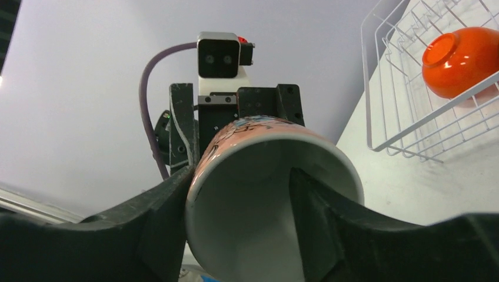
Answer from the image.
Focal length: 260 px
Operator: Exercise: find the lateral displacement from the fingertips to the mug at <239, 221>. Tell me briefly.
Robot: Probably 0.2 cm left.
Operator: The orange bowl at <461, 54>, left or right of the fingertips, and how much? Tell me briefly.
Robot: My estimate is 30.7 cm right.
Operator: How far away is the rack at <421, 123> from the hand's fingertips? Tell me briefly.
Robot: The fingertips are 29.6 cm from the rack.
